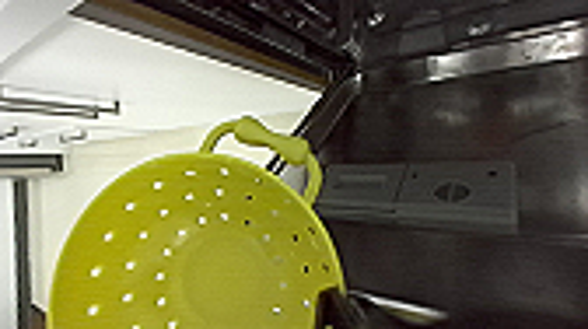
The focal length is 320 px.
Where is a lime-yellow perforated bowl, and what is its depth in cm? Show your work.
Pixel: (197, 250)
Opposite edges: (78, 224), (320, 224)
Size in the image = 320 - 78 = 242 px
True size ≈ 12.3 cm
Depth = focal length × true size / size in the image = 320 × 12.3 / 242 = 16.3 cm
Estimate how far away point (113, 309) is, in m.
0.164
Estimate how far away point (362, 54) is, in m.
0.553
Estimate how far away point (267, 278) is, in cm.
16.8
